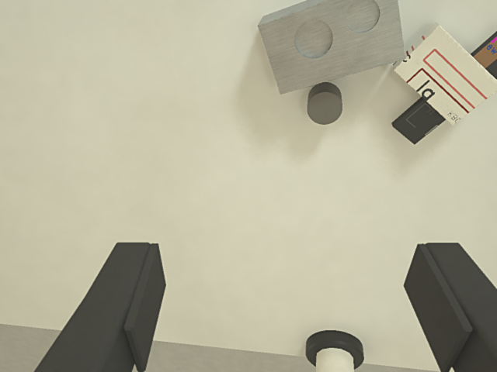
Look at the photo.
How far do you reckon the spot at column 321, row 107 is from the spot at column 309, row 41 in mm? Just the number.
61
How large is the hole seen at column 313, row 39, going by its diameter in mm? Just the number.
30
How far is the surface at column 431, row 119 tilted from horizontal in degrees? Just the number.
0
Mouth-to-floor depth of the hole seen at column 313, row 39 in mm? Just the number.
5
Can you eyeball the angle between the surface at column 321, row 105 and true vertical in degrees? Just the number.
90
